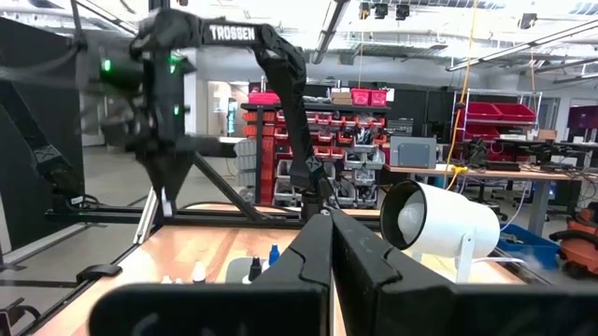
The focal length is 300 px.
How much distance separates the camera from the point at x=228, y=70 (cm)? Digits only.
466.4
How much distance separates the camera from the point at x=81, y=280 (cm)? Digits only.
49.1
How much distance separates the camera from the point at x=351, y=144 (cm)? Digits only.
228.9
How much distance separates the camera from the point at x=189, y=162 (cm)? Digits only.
44.7
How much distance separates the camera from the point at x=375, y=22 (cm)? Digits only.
454.8
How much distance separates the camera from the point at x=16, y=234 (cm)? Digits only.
222.1
